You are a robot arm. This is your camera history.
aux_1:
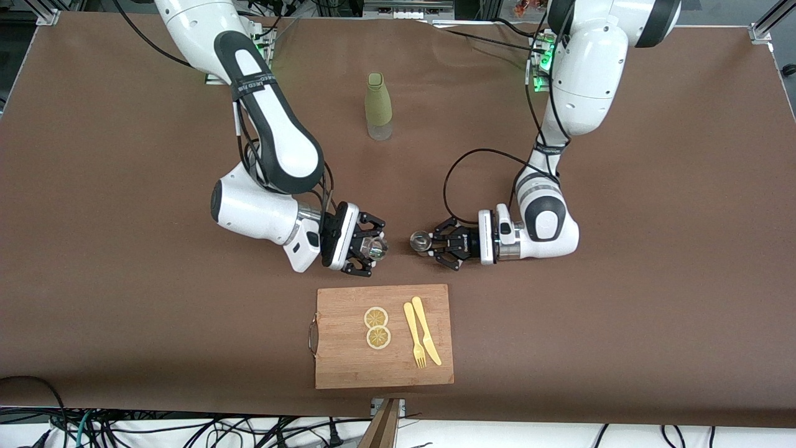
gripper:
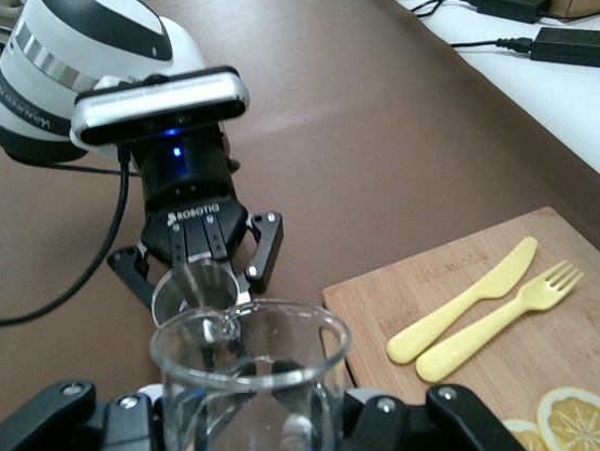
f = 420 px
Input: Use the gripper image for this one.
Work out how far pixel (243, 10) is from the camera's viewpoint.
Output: Approximately 92.3cm.
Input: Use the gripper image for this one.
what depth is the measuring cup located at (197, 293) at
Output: Approximately 23.9cm.
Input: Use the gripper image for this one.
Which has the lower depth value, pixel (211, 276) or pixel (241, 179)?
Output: Pixel (211, 276).
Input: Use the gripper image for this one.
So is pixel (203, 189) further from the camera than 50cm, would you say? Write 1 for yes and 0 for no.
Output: 0
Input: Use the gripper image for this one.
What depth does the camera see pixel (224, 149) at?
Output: Approximately 30.0cm.
